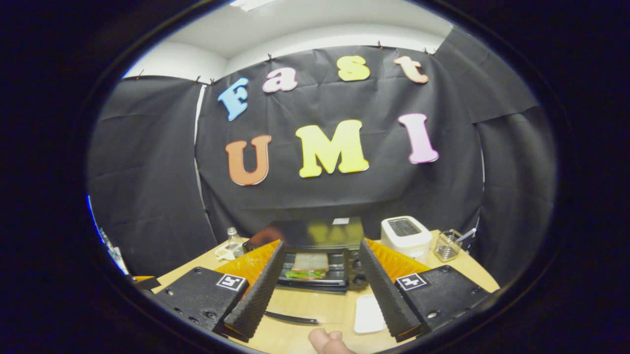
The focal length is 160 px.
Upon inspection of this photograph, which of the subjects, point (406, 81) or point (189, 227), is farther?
point (189, 227)

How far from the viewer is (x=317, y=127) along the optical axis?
31.15 inches

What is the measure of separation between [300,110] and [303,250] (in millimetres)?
787

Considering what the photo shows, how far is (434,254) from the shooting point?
40.9 cm

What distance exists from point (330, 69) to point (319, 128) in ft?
1.618

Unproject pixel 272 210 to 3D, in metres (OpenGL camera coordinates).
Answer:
(-0.240, -0.188, -0.830)

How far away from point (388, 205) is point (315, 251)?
20.59 inches

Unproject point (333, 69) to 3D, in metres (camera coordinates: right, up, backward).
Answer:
(0.106, 0.792, -0.750)

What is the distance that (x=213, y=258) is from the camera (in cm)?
51.7

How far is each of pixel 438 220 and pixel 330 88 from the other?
1.037m

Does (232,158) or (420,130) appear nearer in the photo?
(420,130)

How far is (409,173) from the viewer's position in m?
0.681

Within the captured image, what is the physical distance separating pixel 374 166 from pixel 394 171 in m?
0.106

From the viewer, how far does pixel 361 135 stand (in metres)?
0.743

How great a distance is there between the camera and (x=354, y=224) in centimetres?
46.5

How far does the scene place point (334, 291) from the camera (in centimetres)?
32.7

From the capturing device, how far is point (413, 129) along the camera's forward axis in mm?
660

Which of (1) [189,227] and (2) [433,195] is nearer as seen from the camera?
(2) [433,195]

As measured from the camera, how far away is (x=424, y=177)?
0.663 metres

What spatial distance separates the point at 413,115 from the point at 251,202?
1.045 meters

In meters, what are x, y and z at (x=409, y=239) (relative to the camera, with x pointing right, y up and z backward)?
(0.266, -0.190, -0.363)
